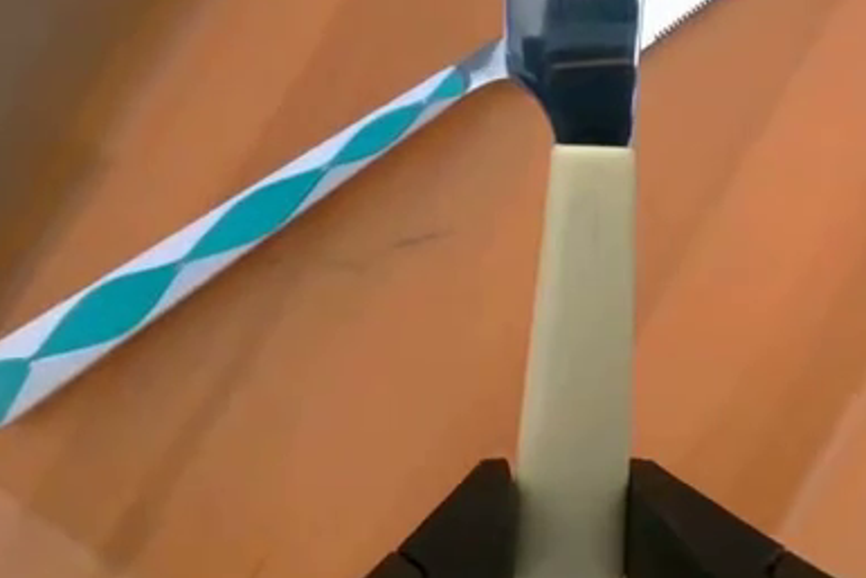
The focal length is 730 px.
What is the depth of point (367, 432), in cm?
15.4
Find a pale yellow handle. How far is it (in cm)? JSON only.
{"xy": [574, 441], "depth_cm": 9.5}
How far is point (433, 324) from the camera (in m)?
0.155
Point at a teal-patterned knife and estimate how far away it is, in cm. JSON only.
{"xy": [39, 356], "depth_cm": 14.3}
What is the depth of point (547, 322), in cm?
9.6
